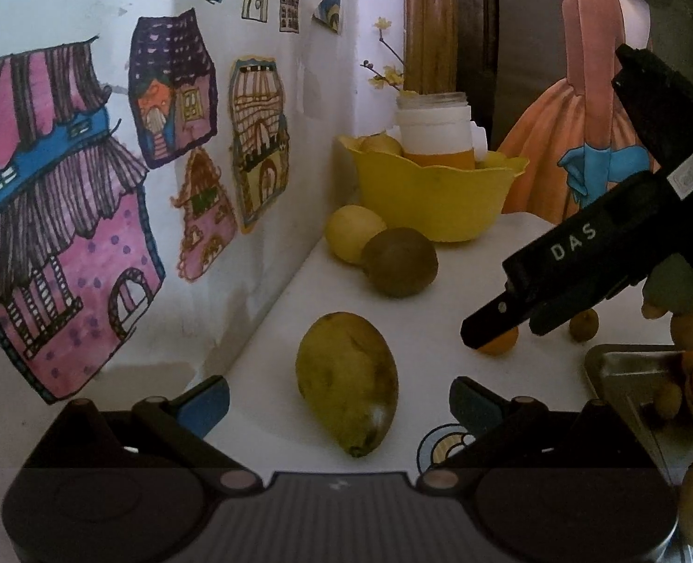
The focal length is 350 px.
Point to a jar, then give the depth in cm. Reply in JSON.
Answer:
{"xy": [434, 129], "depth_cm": 31.2}

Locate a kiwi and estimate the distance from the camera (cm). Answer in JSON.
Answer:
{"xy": [400, 261], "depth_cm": 26.2}

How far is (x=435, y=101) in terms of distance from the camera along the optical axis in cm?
30.6

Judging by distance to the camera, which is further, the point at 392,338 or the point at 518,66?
the point at 518,66

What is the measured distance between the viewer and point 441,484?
2.18 inches

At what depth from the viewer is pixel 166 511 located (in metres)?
0.043

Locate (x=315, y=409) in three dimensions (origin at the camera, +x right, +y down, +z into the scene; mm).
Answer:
(-15, 60, 155)

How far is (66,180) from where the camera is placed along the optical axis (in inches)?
2.96

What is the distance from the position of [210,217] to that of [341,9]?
33.5 cm

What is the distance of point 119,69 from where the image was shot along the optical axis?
81mm

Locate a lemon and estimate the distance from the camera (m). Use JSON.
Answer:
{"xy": [354, 234], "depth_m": 0.298}

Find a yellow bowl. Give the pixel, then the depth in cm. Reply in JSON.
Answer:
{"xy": [434, 196], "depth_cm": 30.8}

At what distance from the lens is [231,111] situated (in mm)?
156

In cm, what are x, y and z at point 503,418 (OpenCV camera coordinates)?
(4.9, 4.2, 9.4)

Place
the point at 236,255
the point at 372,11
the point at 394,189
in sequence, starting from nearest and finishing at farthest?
the point at 236,255
the point at 394,189
the point at 372,11

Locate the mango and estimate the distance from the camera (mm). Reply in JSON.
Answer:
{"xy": [348, 383], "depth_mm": 149}

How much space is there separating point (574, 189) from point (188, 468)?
31.59 inches

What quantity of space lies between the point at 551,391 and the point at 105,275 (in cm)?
25.1

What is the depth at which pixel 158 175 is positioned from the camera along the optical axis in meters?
0.114

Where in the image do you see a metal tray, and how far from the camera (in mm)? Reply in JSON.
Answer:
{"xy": [625, 378], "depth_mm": 193}

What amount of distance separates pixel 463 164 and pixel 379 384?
27.1 centimetres

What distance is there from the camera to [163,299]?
127 mm

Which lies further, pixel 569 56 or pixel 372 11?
pixel 569 56
